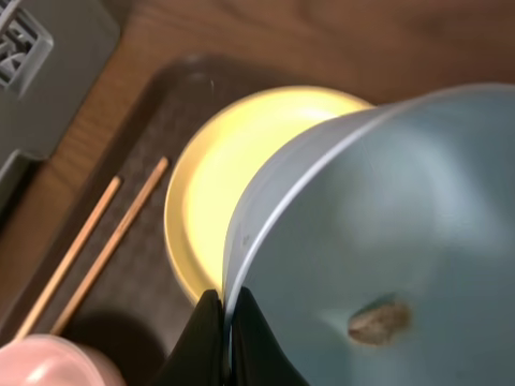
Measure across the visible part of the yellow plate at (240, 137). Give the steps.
True size ≈ 16.7 cm
Edges: (171, 261), (309, 87)
Size in pixels = sqrt((309 - 171)^2 + (261 - 87)^2) = 222 px
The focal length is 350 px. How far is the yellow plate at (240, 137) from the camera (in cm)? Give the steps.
Distance from the camera = focal length * true size / size in pixels = 350 * 16.7 / 222 = 26.3 cm
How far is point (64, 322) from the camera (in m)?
0.274
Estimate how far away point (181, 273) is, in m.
0.246
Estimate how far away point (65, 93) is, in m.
0.333
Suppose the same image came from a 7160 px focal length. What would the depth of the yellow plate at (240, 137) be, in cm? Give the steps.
Distance from the camera = focal length * true size / size in pixels = 7160 * 16.7 / 222 = 538.6 cm
